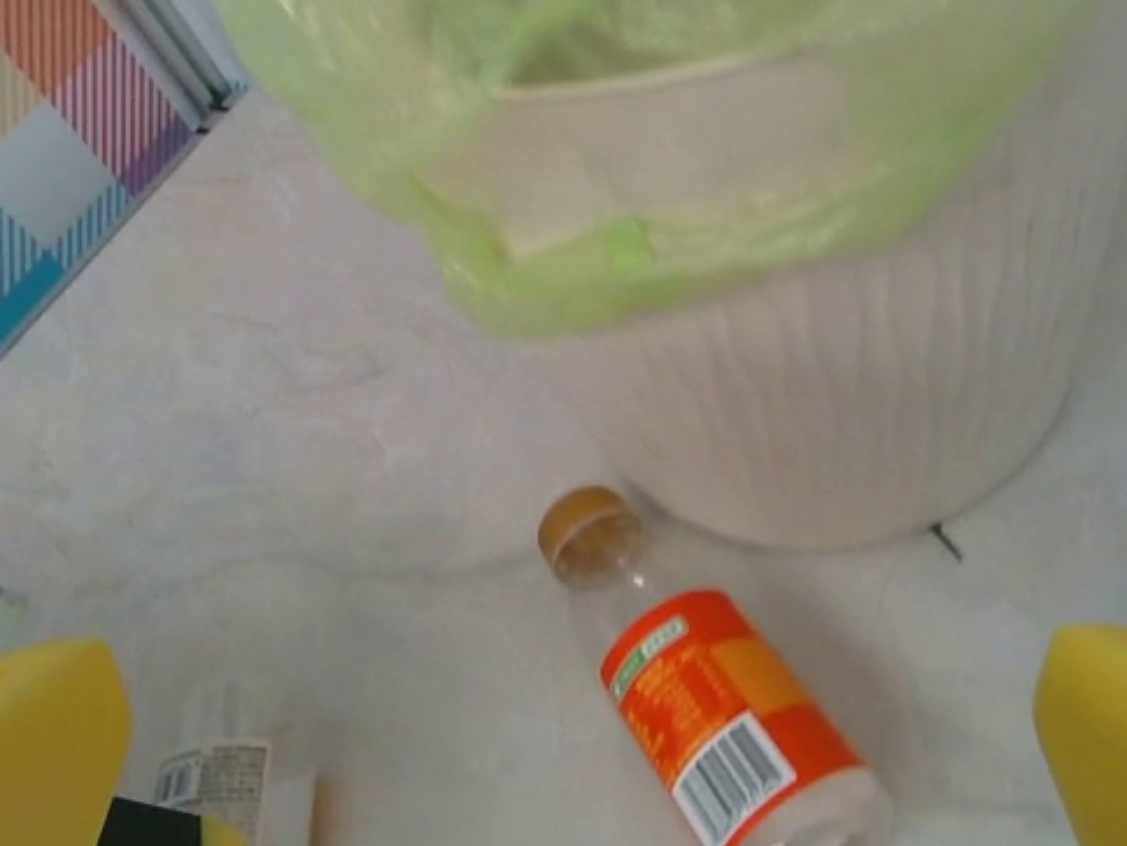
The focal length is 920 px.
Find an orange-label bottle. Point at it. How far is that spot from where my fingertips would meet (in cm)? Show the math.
Where the fingertips would meet: pixel (576, 679), depth ≈ 9.3 cm
Orange-label bottle: pixel (736, 737), depth ≈ 27.3 cm
Forward = object depth - fingertip depth = 27.3 - 9.3 = 18.0 cm
Right of the fingertips ≈ 5.1 cm
Down from the fingertips ≈ 8.6 cm
Distance = √(forward² + right² + down²) = √(18.0² + 5.1² + 8.6²) = 20.6 cm
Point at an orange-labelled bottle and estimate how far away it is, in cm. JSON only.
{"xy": [783, 807], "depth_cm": 25.7}
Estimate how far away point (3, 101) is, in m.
0.707
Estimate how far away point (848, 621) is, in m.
0.346
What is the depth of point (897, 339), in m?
0.253
